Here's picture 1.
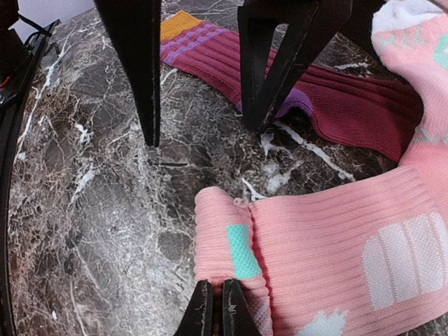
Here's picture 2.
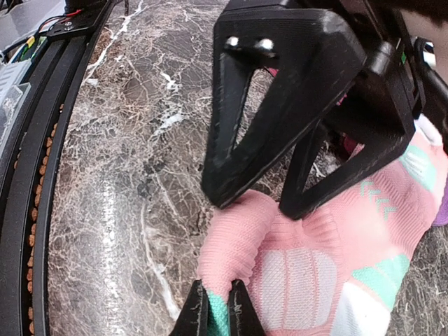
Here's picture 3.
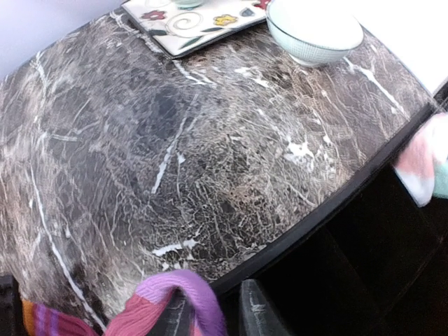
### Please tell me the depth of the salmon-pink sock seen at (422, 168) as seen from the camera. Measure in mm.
130

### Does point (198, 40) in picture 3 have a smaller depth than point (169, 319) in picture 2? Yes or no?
No

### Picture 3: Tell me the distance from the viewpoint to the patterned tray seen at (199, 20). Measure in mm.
293

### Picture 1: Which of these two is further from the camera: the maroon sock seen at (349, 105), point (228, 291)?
maroon sock seen at (349, 105)

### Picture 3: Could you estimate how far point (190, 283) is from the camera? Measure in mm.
89

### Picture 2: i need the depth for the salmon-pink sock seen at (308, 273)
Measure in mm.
105

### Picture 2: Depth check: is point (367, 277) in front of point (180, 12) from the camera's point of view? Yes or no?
Yes

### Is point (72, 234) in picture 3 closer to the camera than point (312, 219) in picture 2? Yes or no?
No

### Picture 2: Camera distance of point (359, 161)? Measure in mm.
106

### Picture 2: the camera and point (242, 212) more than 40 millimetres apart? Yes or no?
Yes

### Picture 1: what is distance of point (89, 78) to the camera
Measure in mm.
211

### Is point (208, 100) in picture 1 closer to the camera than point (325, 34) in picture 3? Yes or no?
Yes

